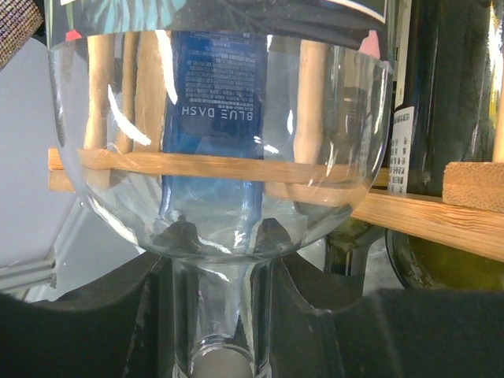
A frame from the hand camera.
1. Would swinging the camera left bring the light wooden wine rack at x=496, y=216 closer to the middle of the image?
no
2. In a sideways sweep starting at the far left edge of the camera view, does the gripper line up with the bottle at x=445, y=116 after or before its current spot?
after
3. If each half of the frame held a separate inventory, which half's inventory, right or left, would contain the light wooden wine rack at x=496, y=216?
right
